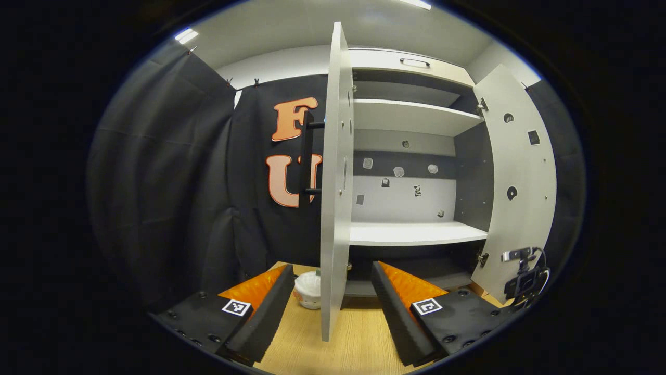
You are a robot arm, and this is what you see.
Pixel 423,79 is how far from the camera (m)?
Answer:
0.42 m
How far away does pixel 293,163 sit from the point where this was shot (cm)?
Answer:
85 cm
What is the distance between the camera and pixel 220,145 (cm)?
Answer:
82 cm
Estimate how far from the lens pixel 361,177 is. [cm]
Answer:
68 cm
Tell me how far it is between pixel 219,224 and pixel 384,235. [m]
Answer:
0.85 m
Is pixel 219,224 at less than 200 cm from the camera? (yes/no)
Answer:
yes
